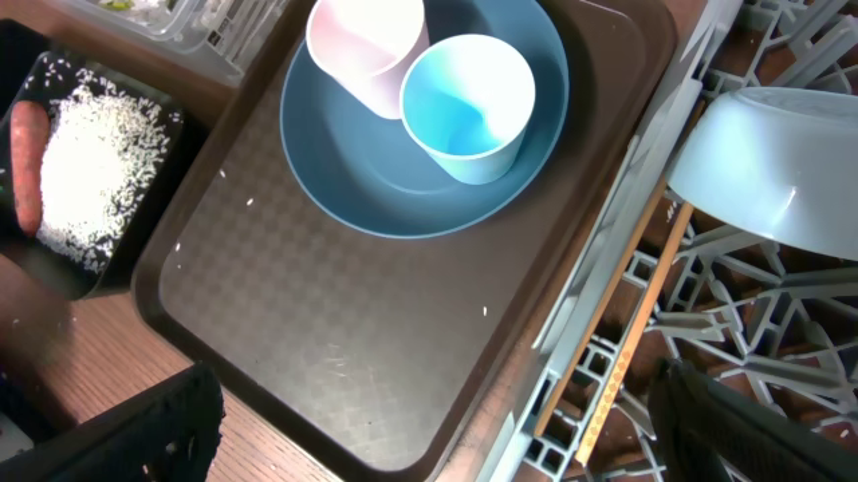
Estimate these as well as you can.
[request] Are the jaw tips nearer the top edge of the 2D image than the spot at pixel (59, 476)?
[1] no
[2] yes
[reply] [2]
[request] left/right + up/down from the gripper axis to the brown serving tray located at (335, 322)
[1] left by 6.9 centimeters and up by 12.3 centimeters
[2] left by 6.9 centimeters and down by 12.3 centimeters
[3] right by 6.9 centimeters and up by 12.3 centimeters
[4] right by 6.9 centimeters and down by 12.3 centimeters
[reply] [2]
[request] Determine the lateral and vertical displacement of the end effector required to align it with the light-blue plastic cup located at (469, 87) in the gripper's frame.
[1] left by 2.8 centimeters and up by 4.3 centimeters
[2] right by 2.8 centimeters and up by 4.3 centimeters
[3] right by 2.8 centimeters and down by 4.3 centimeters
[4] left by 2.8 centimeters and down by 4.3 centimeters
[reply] [2]
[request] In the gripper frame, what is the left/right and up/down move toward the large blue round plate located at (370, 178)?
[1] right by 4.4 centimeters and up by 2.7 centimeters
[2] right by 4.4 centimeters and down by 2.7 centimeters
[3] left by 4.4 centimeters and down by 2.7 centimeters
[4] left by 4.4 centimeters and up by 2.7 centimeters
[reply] [3]
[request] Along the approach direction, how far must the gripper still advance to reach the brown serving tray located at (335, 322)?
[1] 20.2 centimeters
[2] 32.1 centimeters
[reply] [1]
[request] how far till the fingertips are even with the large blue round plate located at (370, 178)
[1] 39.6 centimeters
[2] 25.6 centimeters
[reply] [2]
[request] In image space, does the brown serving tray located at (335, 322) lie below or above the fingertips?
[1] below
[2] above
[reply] [2]
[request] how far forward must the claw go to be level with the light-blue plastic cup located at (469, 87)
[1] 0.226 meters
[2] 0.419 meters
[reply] [1]
